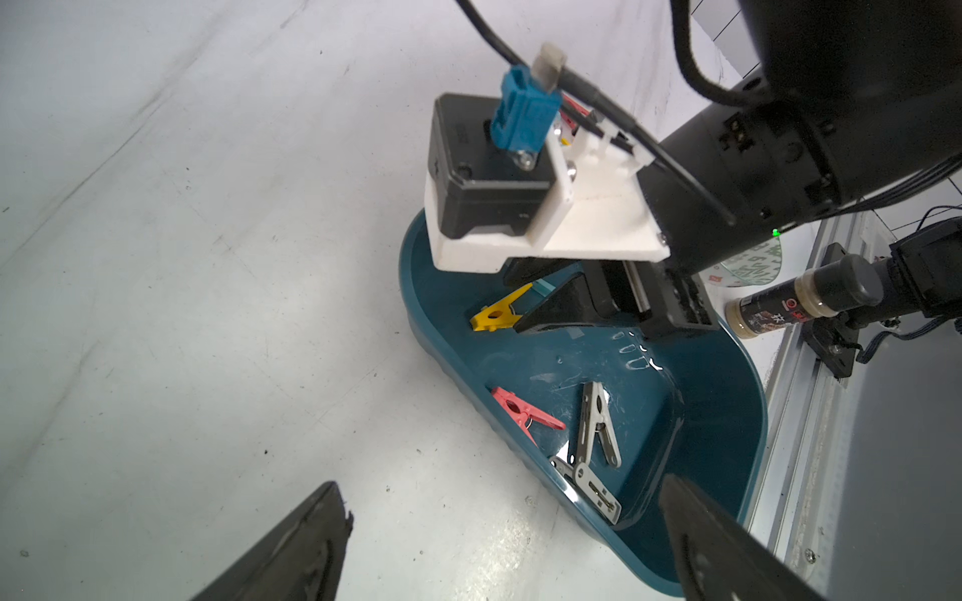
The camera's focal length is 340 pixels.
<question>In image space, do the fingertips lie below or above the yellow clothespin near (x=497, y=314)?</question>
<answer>Below.</answer>
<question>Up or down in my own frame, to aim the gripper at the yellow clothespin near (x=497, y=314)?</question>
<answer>Down.</answer>
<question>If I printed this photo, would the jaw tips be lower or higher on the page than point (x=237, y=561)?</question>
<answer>Higher.</answer>
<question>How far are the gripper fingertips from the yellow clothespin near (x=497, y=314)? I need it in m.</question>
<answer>0.144 metres.</answer>
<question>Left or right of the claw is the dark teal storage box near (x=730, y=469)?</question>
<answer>Right.</answer>
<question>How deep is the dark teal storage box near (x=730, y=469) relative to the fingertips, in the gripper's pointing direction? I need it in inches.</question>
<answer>3.3 inches.</answer>
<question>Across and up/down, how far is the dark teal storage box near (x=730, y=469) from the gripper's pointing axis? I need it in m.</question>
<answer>0.152 metres to the right, 0.099 metres down.</answer>
